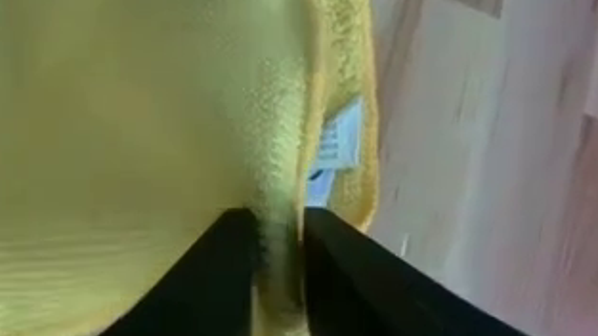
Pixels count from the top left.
what is distance between the spot at (333, 283) and the spot at (409, 333)
Report lengths in cm.
2.0 cm
Is the spot at (115, 119) more distant from the camera than 7 cm?
1) Yes
2) No
1)
From the viewpoint of this shot, is the spot at (478, 111) under 50 cm away?
1) No
2) Yes
2)
What distance is the spot at (448, 279) from the camera at?
1) 40.5 cm
2) 10.1 cm
3) 81.1 cm
4) 20.2 cm
4)
